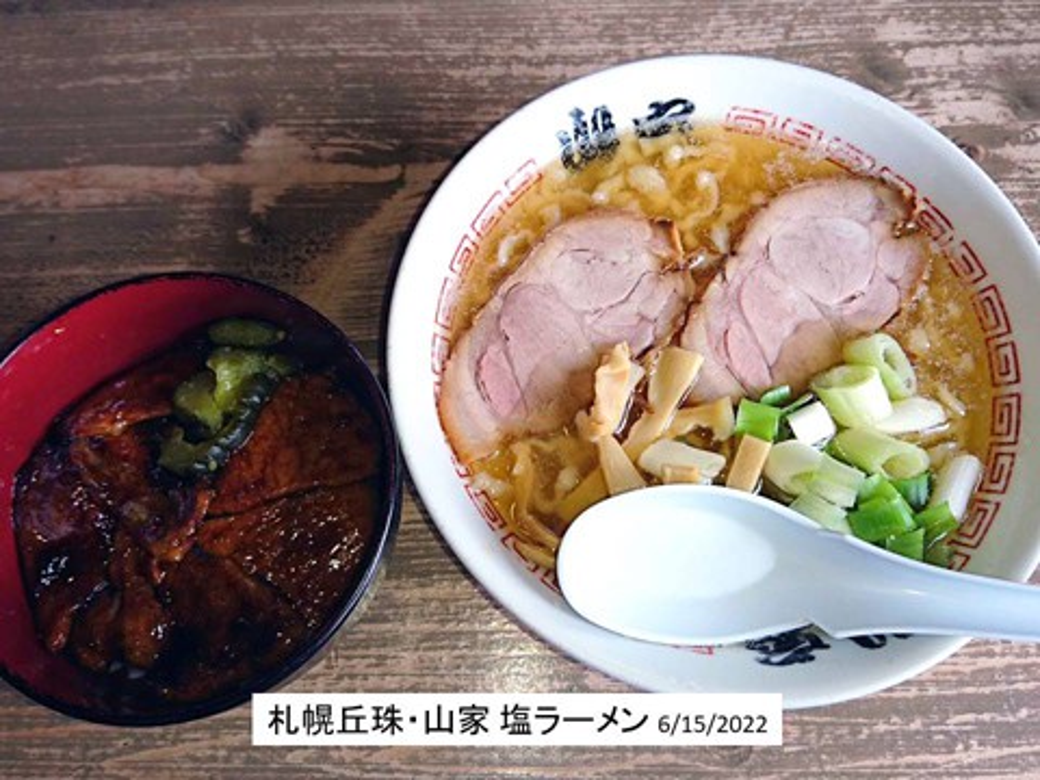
**Question:** Could you estimate how far the dark braised meat @ <174, 544> is from the camera?
**Answer:** 47.7 cm

**Question:** Need depth of the chashu pork slice @ <562, 328> from the camera.
**Answer:** 52.3 cm

**Question:** Can you tell how far the sliced green onion @ <878, 453> is from the camera?
**Answer:** 49.6 cm

**Question:** The point at <1036, 373> is less than 90 cm from camera, true? (Y/N)
**Answer:** Y

**Question:** Could you estimate how far the point at <230, 256> is from the camera?
**Answer:** 55.5 cm

**Question:** Tell me the distance between the camera and the point at <945, 172>.
**Answer:** 50.8 cm

**Question:** How far does the camera sit from the point at <570, 154>?
**Answer:** 53.1 cm

